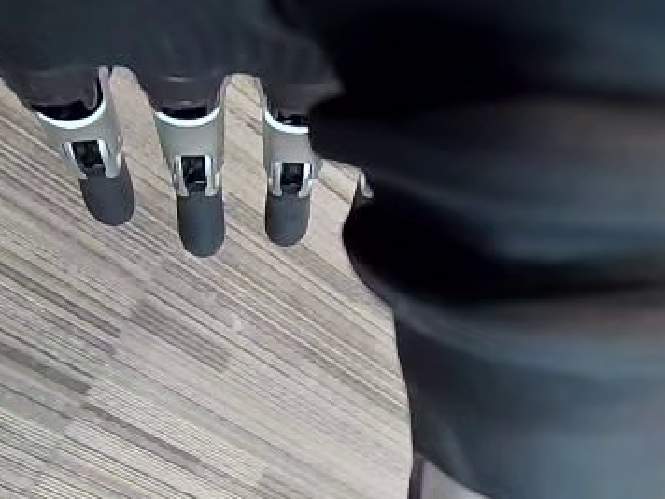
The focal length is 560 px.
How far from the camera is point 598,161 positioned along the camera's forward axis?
49 millimetres

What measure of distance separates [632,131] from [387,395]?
681 mm

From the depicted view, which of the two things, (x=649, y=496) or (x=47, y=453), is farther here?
(x=47, y=453)

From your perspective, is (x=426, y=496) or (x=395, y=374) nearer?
(x=426, y=496)

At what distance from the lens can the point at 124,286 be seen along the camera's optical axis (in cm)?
54.3

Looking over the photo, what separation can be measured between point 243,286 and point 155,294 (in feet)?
0.334

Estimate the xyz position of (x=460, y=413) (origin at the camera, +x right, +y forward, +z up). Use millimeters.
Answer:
(15, 65, -19)

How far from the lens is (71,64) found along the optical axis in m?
0.090

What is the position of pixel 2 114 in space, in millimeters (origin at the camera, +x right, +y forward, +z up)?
(-310, 518, 126)

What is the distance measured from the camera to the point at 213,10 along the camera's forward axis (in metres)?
0.075

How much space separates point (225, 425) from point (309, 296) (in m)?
0.184

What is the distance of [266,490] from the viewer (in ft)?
1.892

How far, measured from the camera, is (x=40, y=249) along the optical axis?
506 millimetres

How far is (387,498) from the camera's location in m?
0.664

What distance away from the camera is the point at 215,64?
0.293 ft

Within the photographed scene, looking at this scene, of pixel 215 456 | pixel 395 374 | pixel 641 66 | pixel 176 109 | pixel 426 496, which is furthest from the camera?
pixel 395 374

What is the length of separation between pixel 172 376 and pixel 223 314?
0.088 m

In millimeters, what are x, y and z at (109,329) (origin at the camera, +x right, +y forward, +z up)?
(-217, 524, -78)

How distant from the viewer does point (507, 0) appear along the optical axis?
0.160ft

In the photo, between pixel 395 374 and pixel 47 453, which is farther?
pixel 395 374

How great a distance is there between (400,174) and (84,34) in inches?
2.14

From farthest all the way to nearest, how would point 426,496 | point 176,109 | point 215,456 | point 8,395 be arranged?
point 215,456 > point 8,395 > point 176,109 > point 426,496

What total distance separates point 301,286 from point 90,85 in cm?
55.2
